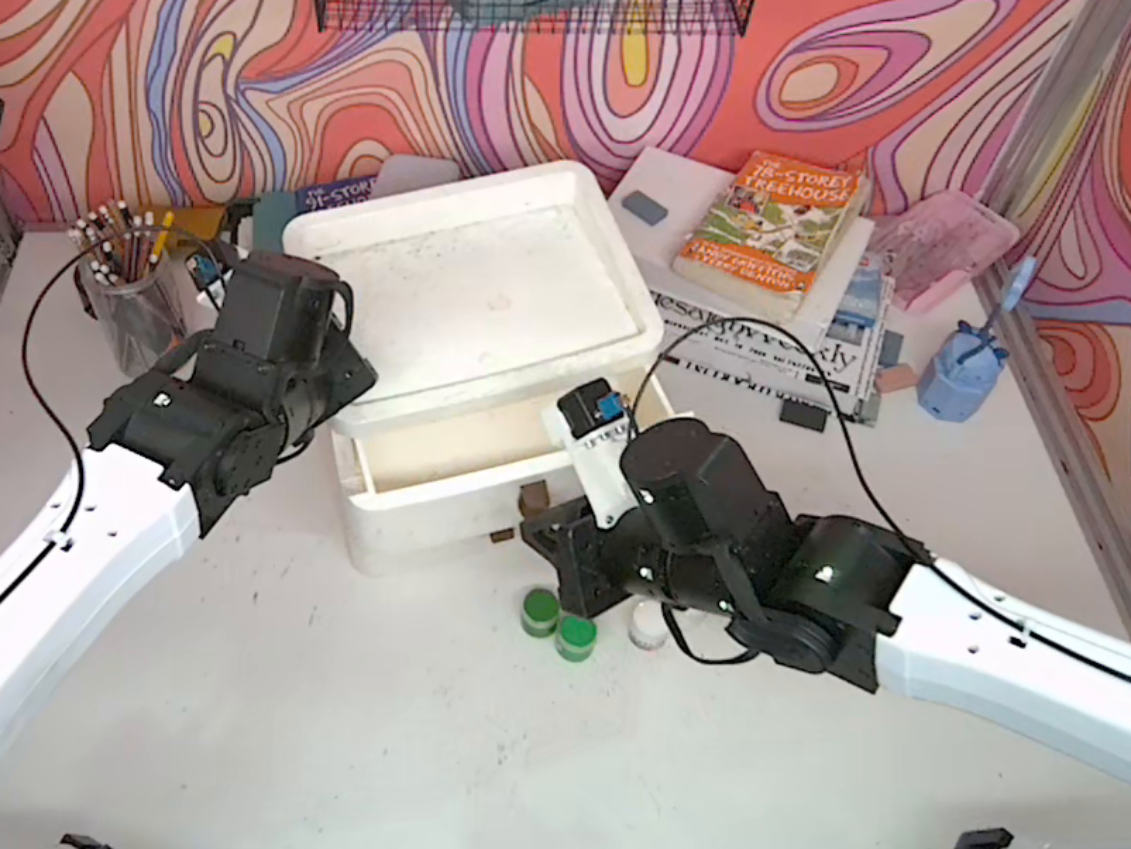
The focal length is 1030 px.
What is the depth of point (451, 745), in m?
0.859
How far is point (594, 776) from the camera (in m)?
0.842
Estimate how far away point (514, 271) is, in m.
0.878
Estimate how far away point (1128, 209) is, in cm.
102.0
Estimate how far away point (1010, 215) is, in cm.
122.5
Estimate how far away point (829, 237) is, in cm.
103.5
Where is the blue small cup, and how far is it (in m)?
(959, 365), 1.002 m
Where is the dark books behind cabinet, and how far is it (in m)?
(350, 188), 1.194 m
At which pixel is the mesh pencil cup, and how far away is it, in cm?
(120, 247), 99.7 cm
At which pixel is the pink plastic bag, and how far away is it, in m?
(927, 247), 1.193 m
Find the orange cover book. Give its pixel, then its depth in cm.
(770, 231), 105.0 cm
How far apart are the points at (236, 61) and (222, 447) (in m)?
0.664
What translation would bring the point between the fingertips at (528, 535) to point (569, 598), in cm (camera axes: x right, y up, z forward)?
1.9, -2.1, -9.9
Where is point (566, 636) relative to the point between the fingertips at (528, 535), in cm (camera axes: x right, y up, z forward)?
4.0, -10.8, 10.5
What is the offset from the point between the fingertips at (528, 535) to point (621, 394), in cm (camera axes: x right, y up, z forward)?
5.3, 11.3, -10.2
